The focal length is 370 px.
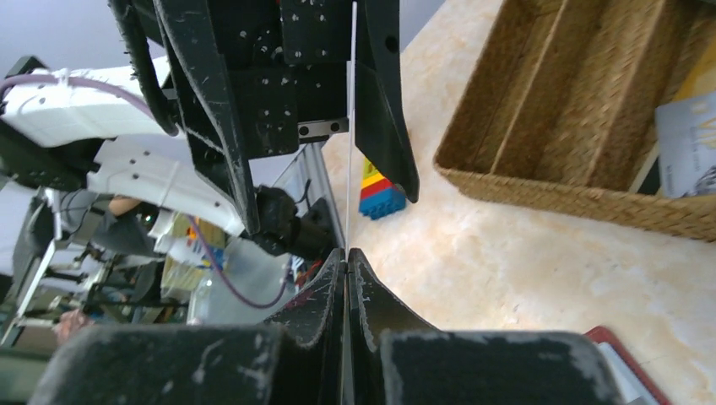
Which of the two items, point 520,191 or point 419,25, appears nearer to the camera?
point 520,191

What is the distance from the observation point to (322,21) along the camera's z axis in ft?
0.61

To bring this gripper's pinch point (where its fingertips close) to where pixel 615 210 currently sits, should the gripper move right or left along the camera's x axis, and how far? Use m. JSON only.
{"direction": "right", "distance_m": 0.195}

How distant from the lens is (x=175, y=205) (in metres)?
0.48

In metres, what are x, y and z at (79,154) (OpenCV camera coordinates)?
(-0.312, -0.056, 0.404)

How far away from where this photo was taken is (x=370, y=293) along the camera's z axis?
0.10 metres

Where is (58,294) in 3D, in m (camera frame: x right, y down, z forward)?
(-2.395, 0.719, 2.882)

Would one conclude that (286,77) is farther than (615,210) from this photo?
No

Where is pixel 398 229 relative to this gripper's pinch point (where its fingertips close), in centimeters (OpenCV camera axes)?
(5.9, 1.2, 34.9)

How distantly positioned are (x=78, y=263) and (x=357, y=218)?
2.81 m

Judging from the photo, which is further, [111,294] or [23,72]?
[111,294]

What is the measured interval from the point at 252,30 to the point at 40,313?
3.61 meters

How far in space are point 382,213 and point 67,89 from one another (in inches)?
14.83

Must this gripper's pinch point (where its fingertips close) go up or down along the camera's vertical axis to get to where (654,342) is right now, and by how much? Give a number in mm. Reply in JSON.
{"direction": "down", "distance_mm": 75}

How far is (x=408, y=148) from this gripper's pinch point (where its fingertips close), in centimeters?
5.9

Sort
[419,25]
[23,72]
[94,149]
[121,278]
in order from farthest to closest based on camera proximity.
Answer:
[121,278], [419,25], [94,149], [23,72]

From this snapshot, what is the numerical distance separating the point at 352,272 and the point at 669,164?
0.30 metres

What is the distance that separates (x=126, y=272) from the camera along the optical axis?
2715mm

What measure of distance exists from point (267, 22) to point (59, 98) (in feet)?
0.91

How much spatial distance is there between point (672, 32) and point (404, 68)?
416 millimetres

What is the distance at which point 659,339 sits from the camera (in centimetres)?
25.0

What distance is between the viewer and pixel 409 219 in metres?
0.49

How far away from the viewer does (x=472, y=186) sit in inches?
14.83

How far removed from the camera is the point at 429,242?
0.45m

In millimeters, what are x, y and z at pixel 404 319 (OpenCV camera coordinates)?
(10, 25, 78)

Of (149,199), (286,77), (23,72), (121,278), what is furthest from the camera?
(121,278)

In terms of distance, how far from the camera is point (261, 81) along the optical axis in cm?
19.3
